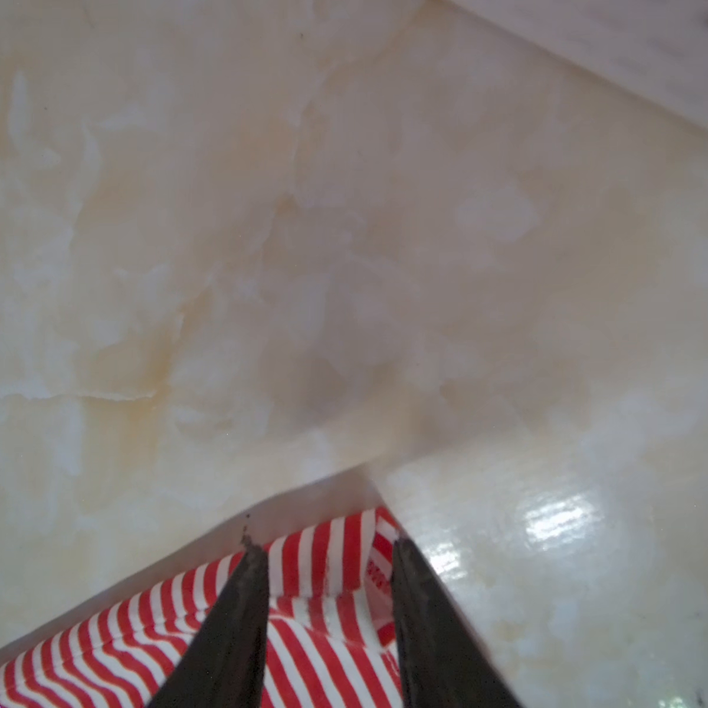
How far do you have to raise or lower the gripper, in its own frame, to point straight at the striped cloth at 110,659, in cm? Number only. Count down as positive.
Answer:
6.8
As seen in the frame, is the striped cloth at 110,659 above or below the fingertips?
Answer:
below
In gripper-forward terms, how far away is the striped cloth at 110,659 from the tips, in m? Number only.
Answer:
0.015
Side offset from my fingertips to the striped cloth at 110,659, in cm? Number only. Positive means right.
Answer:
-7.5
